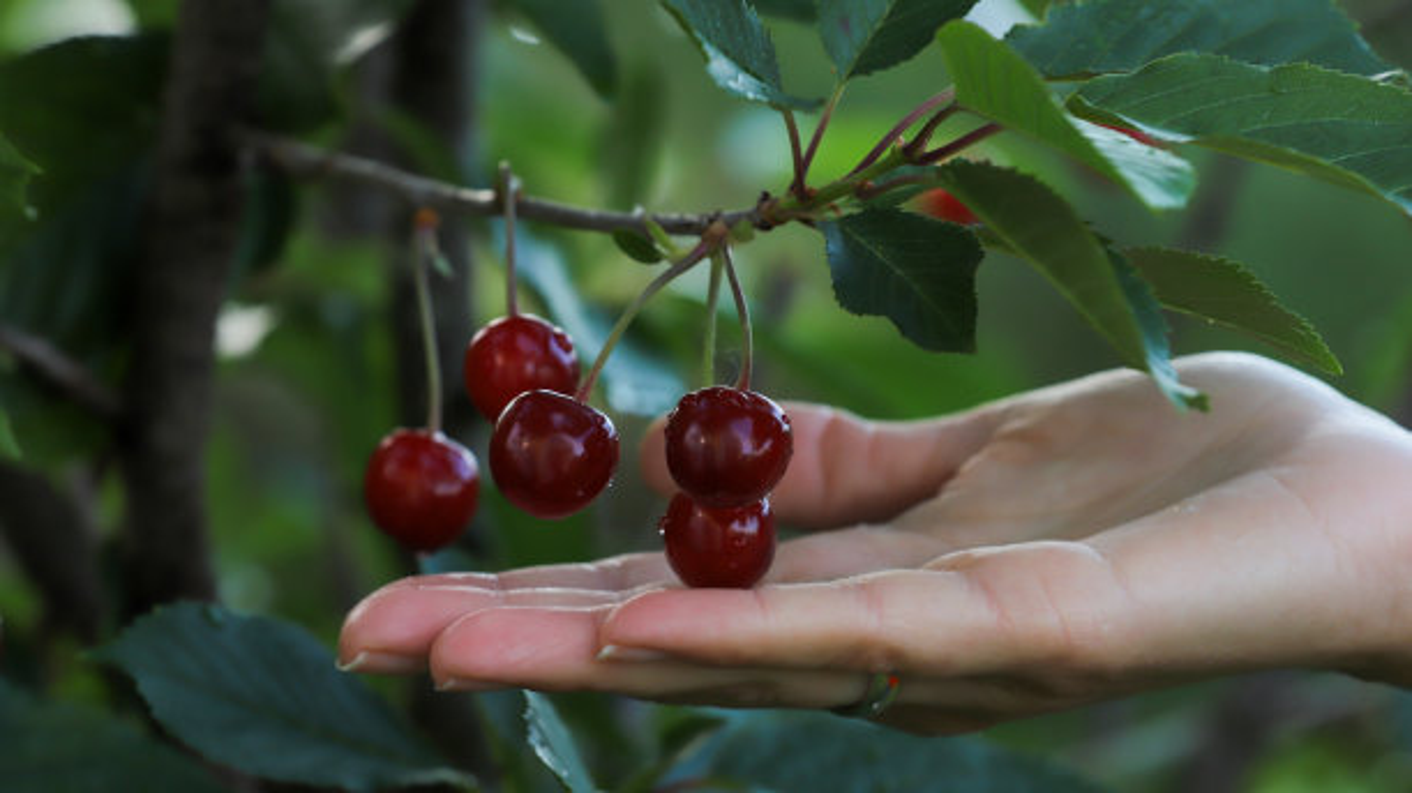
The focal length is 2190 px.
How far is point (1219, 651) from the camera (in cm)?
36.0
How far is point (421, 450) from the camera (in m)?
0.42
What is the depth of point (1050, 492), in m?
0.42
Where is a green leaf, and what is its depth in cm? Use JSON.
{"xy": [1048, 118], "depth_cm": 29.8}
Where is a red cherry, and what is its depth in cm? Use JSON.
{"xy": [552, 452], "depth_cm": 35.7}
